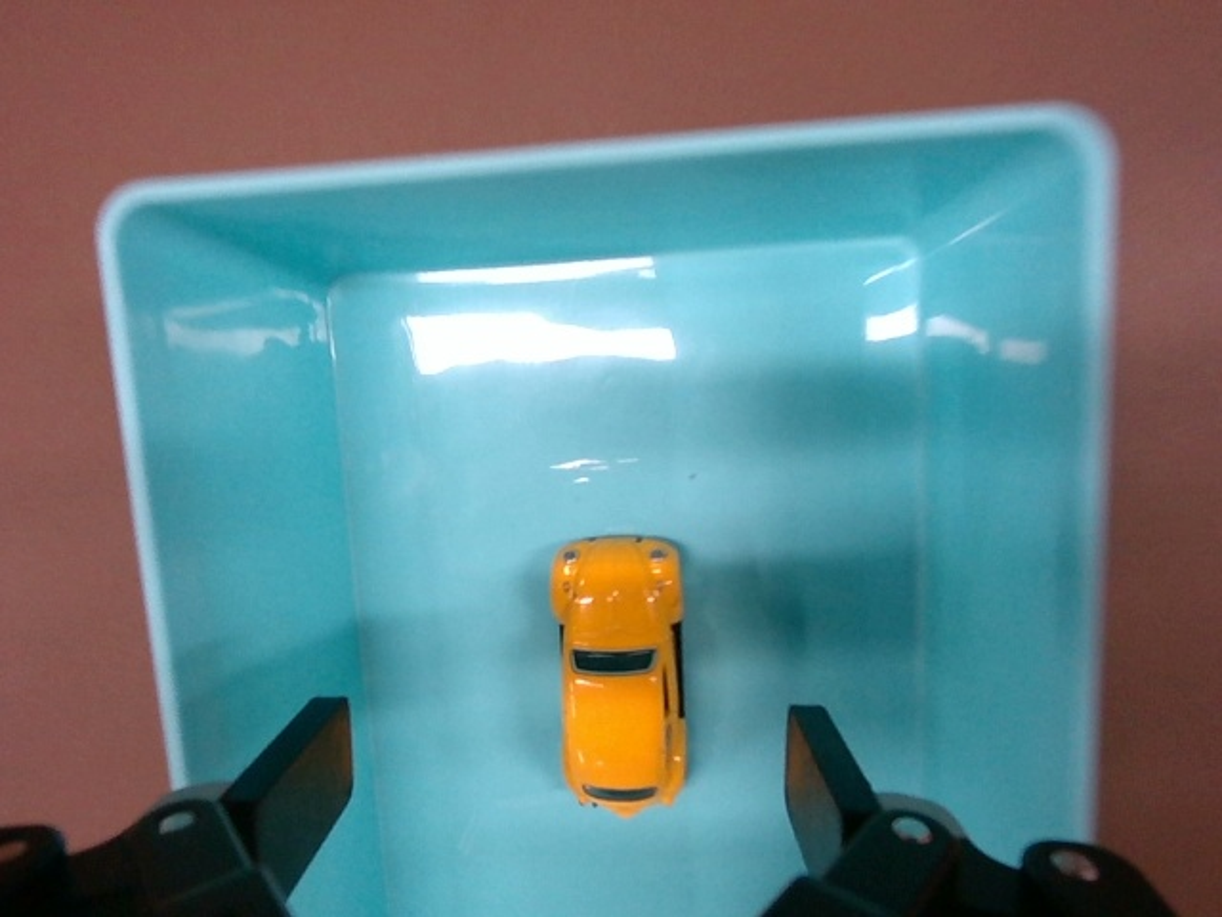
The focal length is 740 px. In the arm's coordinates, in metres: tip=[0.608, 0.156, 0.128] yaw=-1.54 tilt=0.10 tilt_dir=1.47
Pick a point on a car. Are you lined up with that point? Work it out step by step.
Car: at (617, 587)
Where the gripper would land: (613, 628)
Error right in the picture ≈ 0.001 m
Error up in the picture ≈ 0.013 m
Picture right, in the arm's axes = (cos(yaw), sin(yaw)) = (cos(-1.54), sin(-1.54)) = (0.031, -1.000)
Picture up, in the arm's axes = (-sin(yaw), cos(yaw)) = (1.000, 0.031)
Move = error right × picture right + error up × picture up = 0.001 × (0.031, -1.000) + 0.013 × (1.000, 0.031) = (0.013, -0.001) m
New position = tip + move = (0.608, 0.156) + (0.013, -0.001) = (0.621, 0.155) m
Length of the move = √(0.013² + (-0.001)²) = 0.013 m
Lined up (within 0.02 m)? 0.013 < 0.02, so yes
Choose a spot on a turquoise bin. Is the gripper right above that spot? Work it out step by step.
Turquoise bin: at (804, 352)
Where the gripper would land: (613, 628)
Error right in the picture ≈ 0.069 m
Error up in the picture ≈ 0.094 m
Picture right, in the arm's axes = (cos(yaw), sin(yaw)) = (cos(-1.54), sin(-1.54)) = (0.031, -1.000)
Picture up, in the arm's axes = (-sin(yaw), cos(yaw)) = (1.000, 0.031)
Move = error right × picture right + error up × picture up = 0.069 × (0.031, -1.000) + 0.094 × (1.000, 0.031) = (0.096, -0.066) m
New position = tip + move = (0.608, 0.156) + (0.096, -0.066) = (0.704, 0.090) m
Length of the move = √(0.096² + (-0.066)²) = 0.116 m
Lined up (within 0.02 m)? 0.116 ≥ 0.02, so no
